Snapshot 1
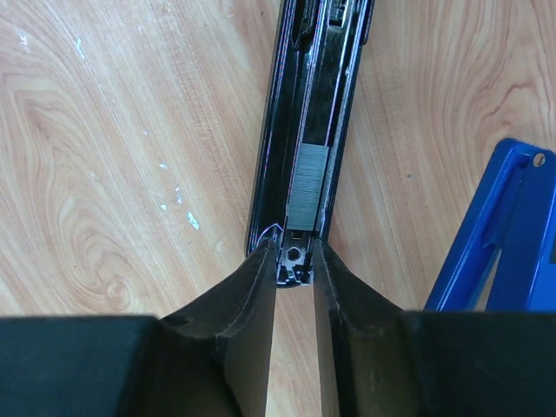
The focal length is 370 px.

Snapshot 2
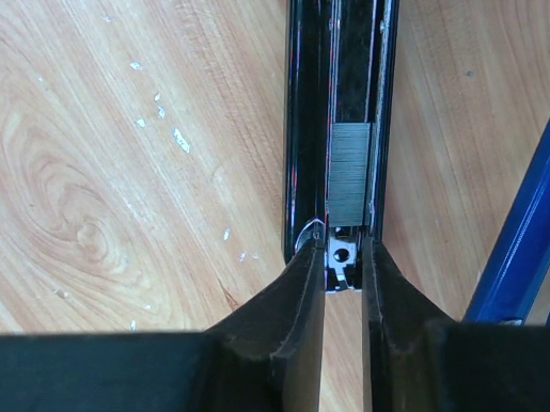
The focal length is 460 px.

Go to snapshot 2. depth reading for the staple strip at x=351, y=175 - 140 mm.
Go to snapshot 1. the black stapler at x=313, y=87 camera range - 140 mm.
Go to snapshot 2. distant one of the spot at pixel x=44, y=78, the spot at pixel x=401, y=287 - The spot at pixel x=44, y=78.
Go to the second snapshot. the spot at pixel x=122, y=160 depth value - 162 mm.
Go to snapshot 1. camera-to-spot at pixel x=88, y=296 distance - 174 mm.
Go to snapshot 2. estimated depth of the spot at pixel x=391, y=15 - 123 mm.
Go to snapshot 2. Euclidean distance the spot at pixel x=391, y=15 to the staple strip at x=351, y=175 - 48 mm.
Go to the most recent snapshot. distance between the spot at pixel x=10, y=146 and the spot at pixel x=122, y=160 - 34 mm.
